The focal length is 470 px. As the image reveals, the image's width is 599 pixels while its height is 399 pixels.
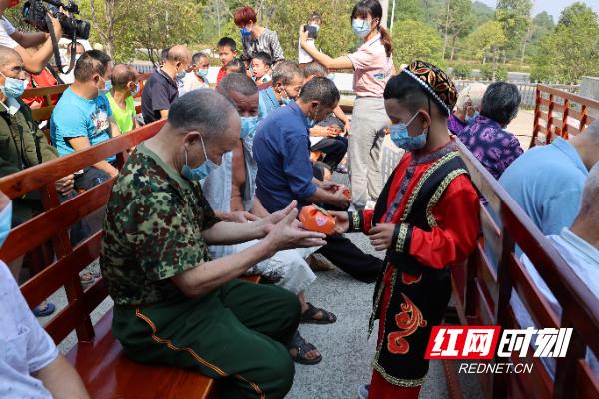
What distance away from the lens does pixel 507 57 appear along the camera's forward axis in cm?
6644

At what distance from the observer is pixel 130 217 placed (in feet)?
5.94

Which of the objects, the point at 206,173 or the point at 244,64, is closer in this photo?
the point at 206,173

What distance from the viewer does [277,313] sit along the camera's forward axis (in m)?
2.49

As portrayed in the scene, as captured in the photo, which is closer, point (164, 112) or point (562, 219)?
point (562, 219)

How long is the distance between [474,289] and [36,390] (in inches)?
87.0

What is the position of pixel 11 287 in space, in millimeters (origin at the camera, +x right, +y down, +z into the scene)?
(-839, 257, 1383)

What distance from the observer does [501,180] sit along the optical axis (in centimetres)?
267

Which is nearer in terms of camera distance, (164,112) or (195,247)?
(195,247)

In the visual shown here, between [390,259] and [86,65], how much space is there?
347 cm

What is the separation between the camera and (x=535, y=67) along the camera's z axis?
97.7 feet

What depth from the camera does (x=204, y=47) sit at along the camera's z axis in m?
36.2

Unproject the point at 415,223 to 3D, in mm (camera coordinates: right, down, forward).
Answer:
(513, 108, 2092)

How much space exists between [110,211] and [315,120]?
205 cm

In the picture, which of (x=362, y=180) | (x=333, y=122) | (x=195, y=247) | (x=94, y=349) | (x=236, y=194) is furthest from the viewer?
(x=333, y=122)

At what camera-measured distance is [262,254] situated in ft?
6.73

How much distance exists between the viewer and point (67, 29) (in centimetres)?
453

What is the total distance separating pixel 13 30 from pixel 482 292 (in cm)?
456

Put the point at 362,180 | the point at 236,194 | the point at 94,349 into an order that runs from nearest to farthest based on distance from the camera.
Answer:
the point at 94,349 < the point at 236,194 < the point at 362,180

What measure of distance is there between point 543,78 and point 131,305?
30.6 metres

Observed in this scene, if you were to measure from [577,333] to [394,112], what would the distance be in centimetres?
120

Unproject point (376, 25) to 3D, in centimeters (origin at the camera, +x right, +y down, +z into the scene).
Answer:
(83, -186, 507)

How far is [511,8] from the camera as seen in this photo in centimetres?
5400
